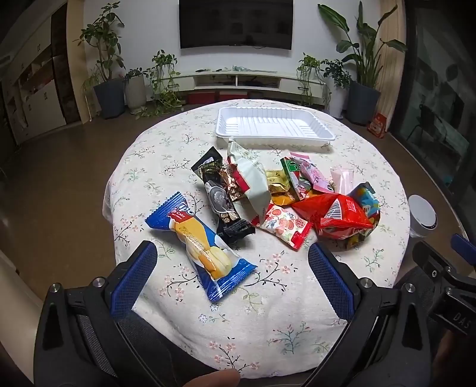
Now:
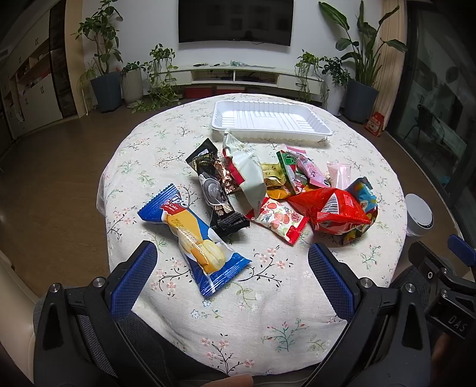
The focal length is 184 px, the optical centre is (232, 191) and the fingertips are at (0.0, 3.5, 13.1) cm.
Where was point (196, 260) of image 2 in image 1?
[204, 267]
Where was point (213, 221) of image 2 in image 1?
[219, 228]
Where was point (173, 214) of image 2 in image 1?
[181, 222]
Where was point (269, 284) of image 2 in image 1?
[274, 288]
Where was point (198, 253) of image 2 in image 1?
[205, 259]
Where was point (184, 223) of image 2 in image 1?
[191, 231]
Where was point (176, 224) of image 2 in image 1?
[183, 231]
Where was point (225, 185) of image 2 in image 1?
[230, 193]
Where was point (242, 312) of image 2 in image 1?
[248, 315]
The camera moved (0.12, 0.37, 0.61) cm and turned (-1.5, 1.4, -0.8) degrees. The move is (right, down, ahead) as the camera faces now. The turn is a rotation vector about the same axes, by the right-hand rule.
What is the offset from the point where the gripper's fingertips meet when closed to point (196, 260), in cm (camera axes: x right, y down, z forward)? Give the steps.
Match in image 1: (204, 267)
Lens distortion: small
Without the rotation = (204, 267) rotated by (1.5, -1.4, 0.8) degrees = (199, 261)
Parallax in x = 199 - 196 = 3 px, too small to triangulate
Estimated depth ≈ 18.1 cm
Right of the camera ≈ -3.8 cm
Down from the camera ≈ 7.3 cm
From the fingertips = (right, down, depth) - fingertips = (-3.8, 7.3, 18.1) - (0.0, 3.5, 13.1) = (-3.8, 3.8, 5.0) cm
Between the fingers? no
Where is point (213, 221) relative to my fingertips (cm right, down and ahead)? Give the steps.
Match in image 1: (219, 228)
Lens distortion: small
Without the rotation = (219, 228) rotated by (1.5, -1.4, 0.8) degrees = (214, 223)
Parallax in y = 223 - 221 = 2 px, too small to triangulate
Estimated depth ≈ 22.7 cm
Right of the camera = (x - centre x) * depth / focal length = (213 - 232) * 22.7 / 184 = -2.3 cm
Down from the camera = (y - centre y) * depth / focal length = (221 - 191) * 22.7 / 184 = 3.7 cm
From the fingertips = (right, down, depth) - fingertips = (-2.3, 3.7, 22.7) - (0.0, 3.5, 13.1) = (-2.3, 0.2, 9.6) cm
Between the fingers? no
